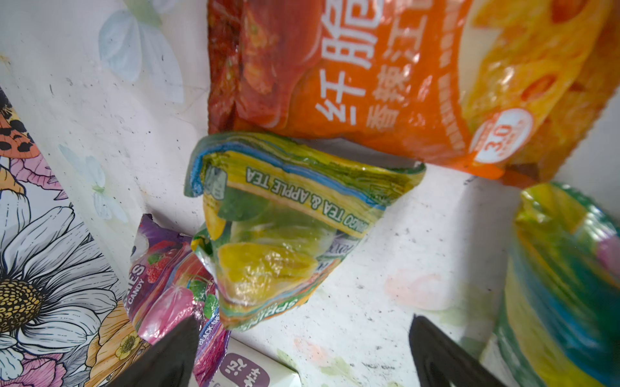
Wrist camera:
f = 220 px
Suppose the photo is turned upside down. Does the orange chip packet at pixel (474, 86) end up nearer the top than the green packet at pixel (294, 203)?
No
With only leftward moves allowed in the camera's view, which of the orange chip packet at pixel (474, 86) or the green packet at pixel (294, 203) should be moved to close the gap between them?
The orange chip packet
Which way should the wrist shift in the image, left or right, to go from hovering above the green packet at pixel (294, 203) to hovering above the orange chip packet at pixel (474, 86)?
Right
